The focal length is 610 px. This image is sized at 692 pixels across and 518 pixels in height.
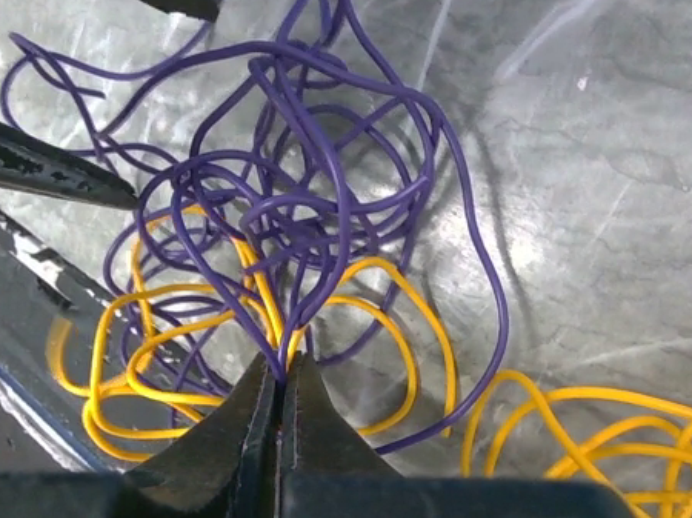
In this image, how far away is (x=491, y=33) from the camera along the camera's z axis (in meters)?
0.126

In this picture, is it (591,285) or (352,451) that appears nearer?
(352,451)

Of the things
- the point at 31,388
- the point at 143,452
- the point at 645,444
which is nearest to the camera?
the point at 645,444

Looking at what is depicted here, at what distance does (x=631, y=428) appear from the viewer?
11.8cm

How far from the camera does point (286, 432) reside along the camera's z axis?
94 millimetres

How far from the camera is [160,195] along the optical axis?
0.180 meters

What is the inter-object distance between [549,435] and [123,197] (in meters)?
0.102

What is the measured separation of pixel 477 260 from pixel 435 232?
0.011 meters

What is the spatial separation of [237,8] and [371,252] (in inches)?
2.88

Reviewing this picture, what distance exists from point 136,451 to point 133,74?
123 millimetres

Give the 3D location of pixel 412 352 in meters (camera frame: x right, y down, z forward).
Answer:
(0.016, 0.022, 0.144)

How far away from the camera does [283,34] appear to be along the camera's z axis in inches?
5.69

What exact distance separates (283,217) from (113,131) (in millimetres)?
79

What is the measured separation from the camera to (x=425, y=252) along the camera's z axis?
0.139 metres

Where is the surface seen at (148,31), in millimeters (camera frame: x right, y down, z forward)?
(-57, -66, 174)

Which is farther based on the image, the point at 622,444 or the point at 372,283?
the point at 372,283

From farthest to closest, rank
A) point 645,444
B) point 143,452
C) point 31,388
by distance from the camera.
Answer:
point 31,388 > point 143,452 > point 645,444

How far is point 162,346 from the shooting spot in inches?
7.30

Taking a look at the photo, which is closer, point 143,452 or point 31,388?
point 143,452

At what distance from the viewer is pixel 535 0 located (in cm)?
12.1

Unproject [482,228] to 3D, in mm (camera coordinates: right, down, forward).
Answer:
(29, -6, 132)

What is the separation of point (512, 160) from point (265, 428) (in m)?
0.074

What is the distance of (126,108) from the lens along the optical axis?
18.1cm
